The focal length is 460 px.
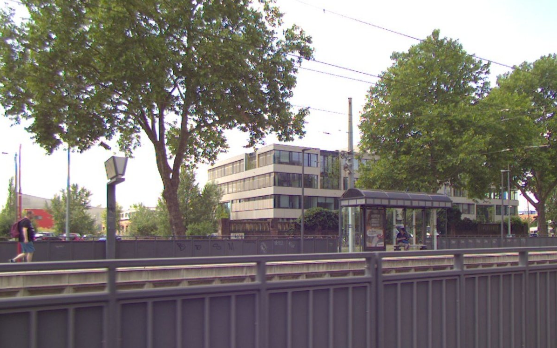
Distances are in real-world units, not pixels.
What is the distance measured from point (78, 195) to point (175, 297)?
230ft

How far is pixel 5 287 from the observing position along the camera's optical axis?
10.6 metres

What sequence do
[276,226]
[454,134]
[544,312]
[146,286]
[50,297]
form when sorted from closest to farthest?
[544,312]
[50,297]
[146,286]
[454,134]
[276,226]

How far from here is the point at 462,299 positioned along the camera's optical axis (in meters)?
2.93

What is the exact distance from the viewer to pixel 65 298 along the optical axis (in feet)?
36.8

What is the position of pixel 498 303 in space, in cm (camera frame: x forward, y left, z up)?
(311, -152, -86)

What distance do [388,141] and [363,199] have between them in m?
17.2

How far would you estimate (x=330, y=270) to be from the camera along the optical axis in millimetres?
15382

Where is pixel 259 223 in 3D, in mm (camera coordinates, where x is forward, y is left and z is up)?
(39969, 1706, -4228)

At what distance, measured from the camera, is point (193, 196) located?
4814 cm

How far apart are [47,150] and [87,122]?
5.14 metres

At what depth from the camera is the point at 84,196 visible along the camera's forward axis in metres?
76.3

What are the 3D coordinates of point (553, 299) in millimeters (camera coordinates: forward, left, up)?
(3452, -2115, -923)

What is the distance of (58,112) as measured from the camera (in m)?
23.6

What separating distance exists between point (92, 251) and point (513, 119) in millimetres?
30791

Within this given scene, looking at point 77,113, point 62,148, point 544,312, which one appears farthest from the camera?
point 62,148

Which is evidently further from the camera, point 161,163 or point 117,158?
point 161,163

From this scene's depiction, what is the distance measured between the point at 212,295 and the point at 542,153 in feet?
122

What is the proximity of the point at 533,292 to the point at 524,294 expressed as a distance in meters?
0.12

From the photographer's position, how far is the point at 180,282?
1271 cm

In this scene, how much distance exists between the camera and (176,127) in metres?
33.9

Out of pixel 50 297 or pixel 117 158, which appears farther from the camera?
pixel 117 158

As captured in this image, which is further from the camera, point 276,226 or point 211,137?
point 276,226
